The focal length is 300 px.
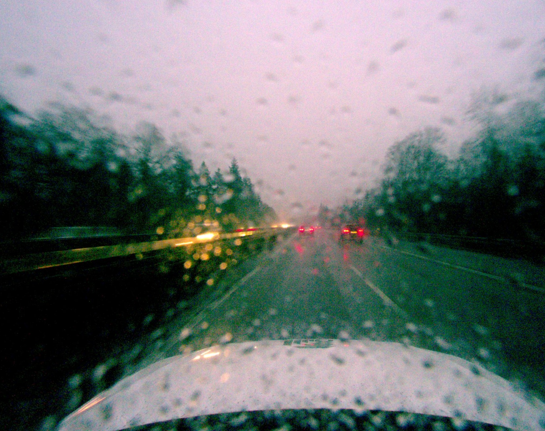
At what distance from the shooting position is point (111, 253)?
687 centimetres

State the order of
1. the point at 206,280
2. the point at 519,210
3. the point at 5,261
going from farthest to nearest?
the point at 519,210 > the point at 206,280 > the point at 5,261

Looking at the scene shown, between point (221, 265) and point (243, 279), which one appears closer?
point (243, 279)

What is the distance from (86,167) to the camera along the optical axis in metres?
46.5

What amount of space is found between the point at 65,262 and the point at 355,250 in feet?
67.8

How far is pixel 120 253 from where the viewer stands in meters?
7.02

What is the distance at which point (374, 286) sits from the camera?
7266 mm

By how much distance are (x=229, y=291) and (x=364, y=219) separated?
18.5 meters

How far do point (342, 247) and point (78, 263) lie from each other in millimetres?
19966

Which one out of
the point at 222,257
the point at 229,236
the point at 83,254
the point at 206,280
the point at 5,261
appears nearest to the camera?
the point at 5,261

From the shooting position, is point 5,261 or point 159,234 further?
point 159,234

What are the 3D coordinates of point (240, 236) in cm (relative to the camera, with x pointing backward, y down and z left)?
(-1895, 124, 189)

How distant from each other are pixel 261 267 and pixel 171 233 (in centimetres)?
368

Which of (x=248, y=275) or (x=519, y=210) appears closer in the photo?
(x=248, y=275)

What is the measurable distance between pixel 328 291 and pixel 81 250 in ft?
16.0

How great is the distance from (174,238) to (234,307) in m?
4.60

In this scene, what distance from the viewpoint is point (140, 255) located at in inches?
330

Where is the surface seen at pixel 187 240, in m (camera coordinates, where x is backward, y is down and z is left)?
(-10.86, 0.85, 2.88)

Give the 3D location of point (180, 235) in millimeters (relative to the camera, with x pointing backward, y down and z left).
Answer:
(-9710, 600, 2778)

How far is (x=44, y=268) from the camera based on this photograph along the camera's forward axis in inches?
222

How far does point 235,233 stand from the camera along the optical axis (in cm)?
1767

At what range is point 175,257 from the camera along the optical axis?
8879 millimetres

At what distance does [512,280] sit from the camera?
24.4 feet
